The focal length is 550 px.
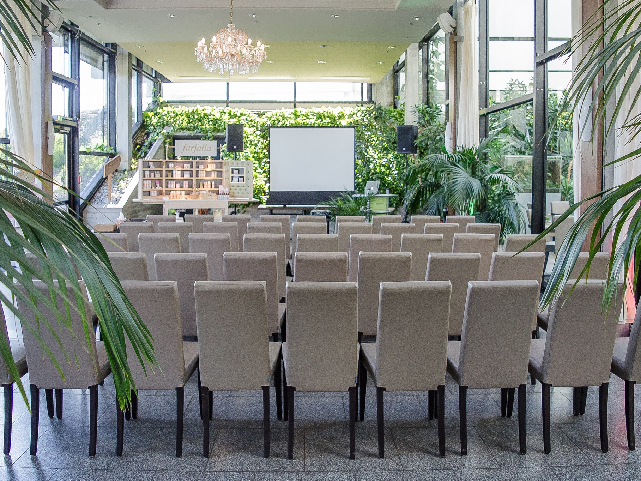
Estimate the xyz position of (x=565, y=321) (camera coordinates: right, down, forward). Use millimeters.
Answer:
(1151, 380, 2579)

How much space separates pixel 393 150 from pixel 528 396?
1089 cm

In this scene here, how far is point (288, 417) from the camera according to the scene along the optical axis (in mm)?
2627

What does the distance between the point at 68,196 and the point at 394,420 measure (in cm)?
995

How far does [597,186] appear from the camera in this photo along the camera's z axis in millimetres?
5396

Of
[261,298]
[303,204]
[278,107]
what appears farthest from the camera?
[278,107]

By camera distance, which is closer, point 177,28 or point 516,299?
point 516,299

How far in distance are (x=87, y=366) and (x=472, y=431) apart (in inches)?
78.0

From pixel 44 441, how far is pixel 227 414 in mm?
929

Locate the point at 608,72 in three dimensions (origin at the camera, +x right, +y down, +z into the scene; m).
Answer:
(0.68, -0.40, 1.31)

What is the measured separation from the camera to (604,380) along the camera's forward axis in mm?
2680

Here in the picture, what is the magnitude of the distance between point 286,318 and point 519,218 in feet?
17.9

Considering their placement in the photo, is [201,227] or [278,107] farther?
[278,107]

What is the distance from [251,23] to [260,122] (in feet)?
17.0

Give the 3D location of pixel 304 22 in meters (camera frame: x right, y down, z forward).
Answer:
(-0.27, -3.80, 9.56)

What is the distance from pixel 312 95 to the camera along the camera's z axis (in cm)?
1702

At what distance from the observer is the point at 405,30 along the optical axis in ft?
33.5

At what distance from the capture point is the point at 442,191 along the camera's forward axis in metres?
7.83

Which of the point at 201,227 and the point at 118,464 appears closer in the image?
the point at 118,464

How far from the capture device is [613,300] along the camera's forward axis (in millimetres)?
2507

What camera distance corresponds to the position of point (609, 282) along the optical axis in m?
1.59

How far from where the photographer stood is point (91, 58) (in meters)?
12.5

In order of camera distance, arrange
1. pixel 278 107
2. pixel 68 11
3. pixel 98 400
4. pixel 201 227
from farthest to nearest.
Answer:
pixel 278 107 → pixel 68 11 → pixel 201 227 → pixel 98 400
